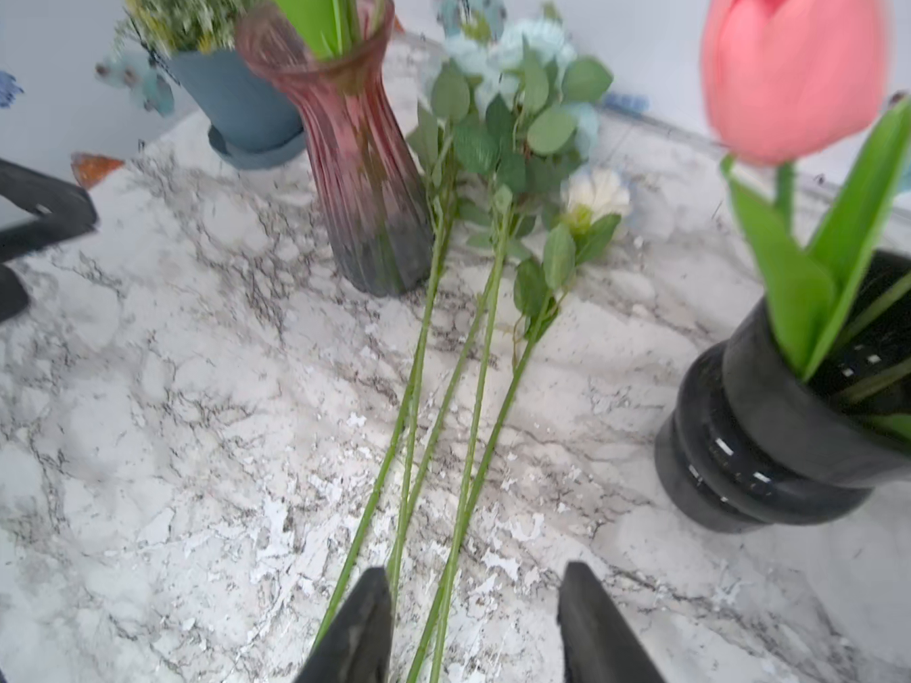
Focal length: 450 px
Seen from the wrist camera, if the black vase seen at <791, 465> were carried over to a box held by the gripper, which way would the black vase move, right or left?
Left
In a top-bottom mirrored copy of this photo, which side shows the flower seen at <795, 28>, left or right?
Right
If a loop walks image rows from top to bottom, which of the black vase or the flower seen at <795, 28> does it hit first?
The flower
